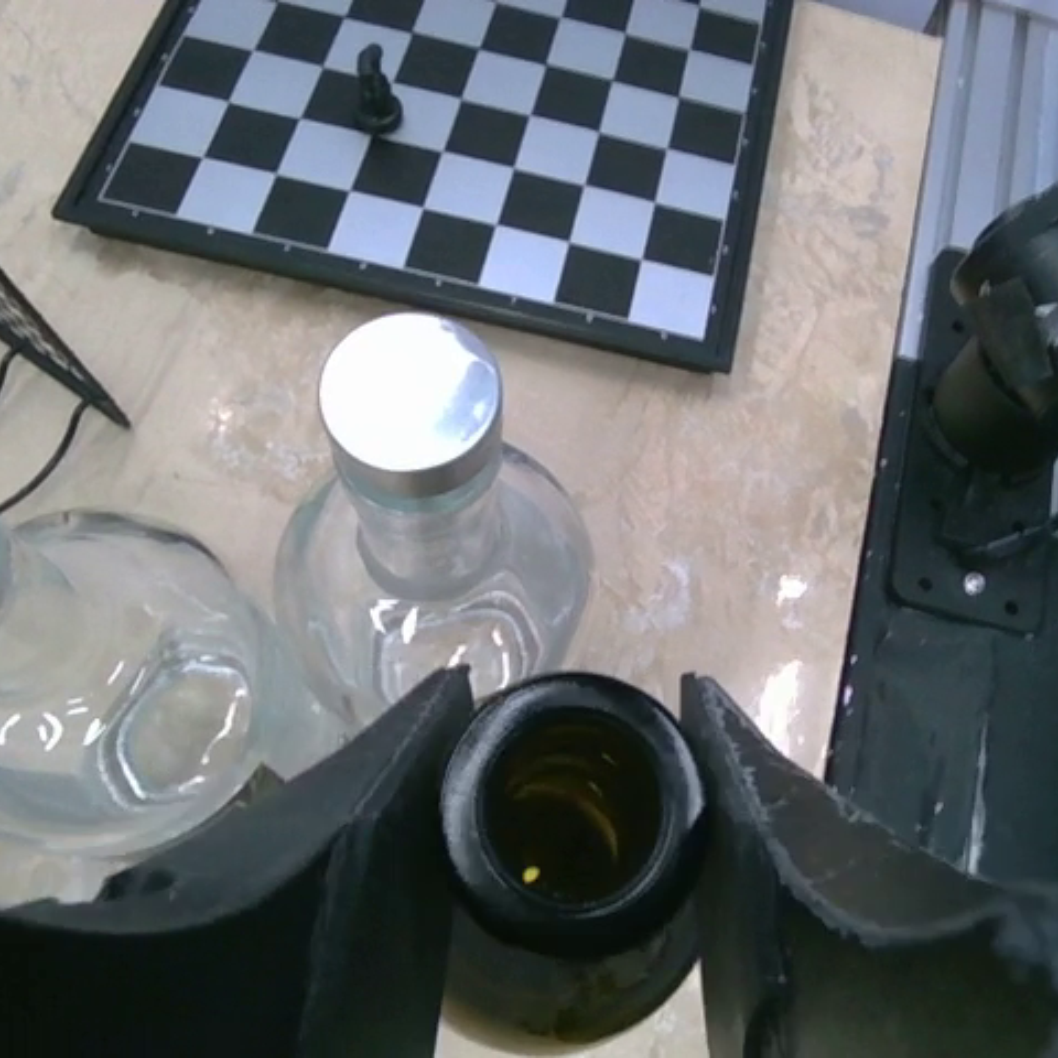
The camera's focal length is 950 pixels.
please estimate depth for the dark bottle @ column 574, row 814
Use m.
0.12
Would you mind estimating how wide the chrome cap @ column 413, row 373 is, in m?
0.03
